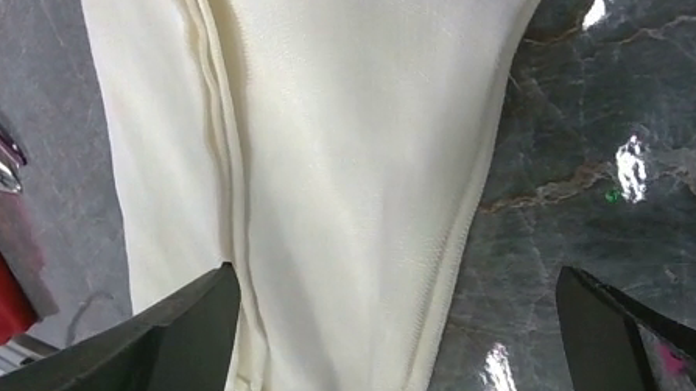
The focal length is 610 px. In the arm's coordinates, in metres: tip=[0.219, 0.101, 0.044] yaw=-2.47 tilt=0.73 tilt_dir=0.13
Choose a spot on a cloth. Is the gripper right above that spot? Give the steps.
Cloth: pixel (302, 59)
Going straight down, the gripper lands at: (449, 240)
Gap right in the picture ≈ -0.045 m
Gap up in the picture ≈ 0.043 m
Picture right, in the arm's axes = (cos(yaw), sin(yaw)) = (cos(-2.47), sin(-2.47)) = (-0.783, -0.622)
Picture up, in the arm's axes = (-sin(yaw), cos(yaw)) = (0.622, -0.783)
Move = gap right × picture right + gap up × picture up = -0.045 × (-0.783, -0.622) + 0.043 × (0.622, -0.783) = (0.062, -0.006) m
Target = tip + move = (0.219, 0.101) + (0.062, -0.006) = (0.281, 0.095) m
Length of the move = √(0.062² + (-0.006)²) = 0.062 m
Lined up (within 0.02 m)? 0.062 ≥ 0.02, so no
